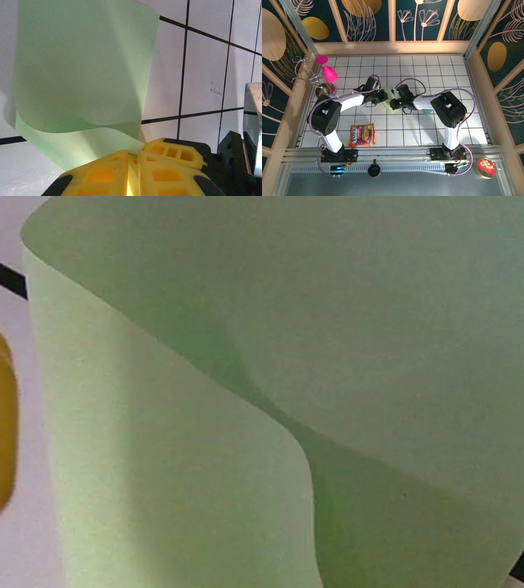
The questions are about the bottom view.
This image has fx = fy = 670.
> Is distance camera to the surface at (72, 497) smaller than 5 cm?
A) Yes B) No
B)
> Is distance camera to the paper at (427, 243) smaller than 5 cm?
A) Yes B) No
B)
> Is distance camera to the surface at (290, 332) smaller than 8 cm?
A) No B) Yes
A)
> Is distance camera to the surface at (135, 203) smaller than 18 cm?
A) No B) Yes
B)
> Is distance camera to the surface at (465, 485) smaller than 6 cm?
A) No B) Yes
A)
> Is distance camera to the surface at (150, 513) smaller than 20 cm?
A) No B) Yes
B)
